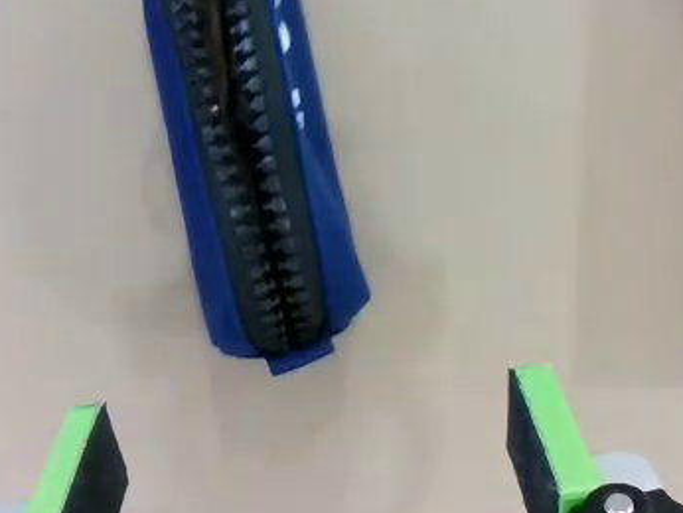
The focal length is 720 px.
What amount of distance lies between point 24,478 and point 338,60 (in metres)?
0.295

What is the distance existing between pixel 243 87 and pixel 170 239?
0.418 feet

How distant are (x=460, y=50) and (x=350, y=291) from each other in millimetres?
160

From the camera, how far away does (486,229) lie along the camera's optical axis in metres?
0.378

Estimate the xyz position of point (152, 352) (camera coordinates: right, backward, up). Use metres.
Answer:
(-0.100, -0.370, -0.052)

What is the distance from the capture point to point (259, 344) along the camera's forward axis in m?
0.288

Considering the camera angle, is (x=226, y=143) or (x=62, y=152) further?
(x=62, y=152)

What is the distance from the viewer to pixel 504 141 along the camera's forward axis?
0.376 m

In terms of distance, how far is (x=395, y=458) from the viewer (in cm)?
38.2

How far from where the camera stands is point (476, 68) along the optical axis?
14.71 inches

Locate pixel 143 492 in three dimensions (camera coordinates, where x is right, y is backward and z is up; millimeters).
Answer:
(-109, -374, -133)

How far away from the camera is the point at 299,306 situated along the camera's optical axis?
0.286 metres

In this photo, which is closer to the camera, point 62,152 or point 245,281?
point 245,281

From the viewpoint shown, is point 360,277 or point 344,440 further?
point 344,440

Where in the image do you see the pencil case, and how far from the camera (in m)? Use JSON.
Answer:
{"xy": [247, 214], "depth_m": 0.266}

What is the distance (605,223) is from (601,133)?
51mm

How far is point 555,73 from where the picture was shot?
0.377m

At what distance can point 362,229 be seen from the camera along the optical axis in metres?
0.374
